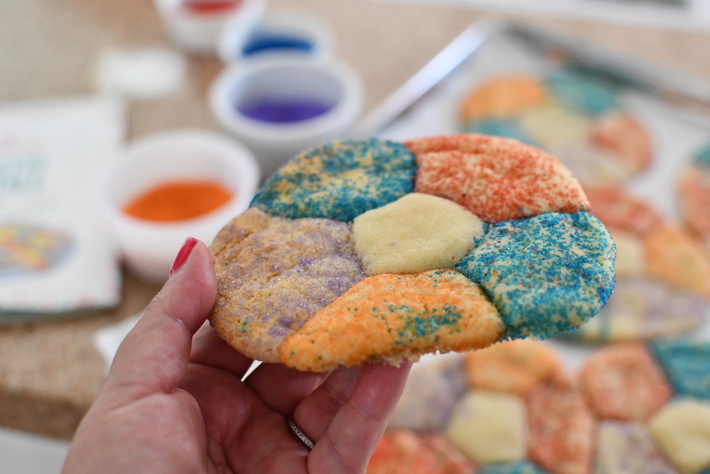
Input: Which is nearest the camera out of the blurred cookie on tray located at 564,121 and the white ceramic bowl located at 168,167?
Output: white ceramic bowl
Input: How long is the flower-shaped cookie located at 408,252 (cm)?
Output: 12.8
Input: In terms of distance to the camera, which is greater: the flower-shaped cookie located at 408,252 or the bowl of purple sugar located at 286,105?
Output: bowl of purple sugar
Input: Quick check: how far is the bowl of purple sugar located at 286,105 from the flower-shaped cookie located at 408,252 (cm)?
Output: 21.8
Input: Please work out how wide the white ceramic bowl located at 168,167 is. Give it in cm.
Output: 7.5
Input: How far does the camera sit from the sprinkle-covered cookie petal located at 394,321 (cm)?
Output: 26.2
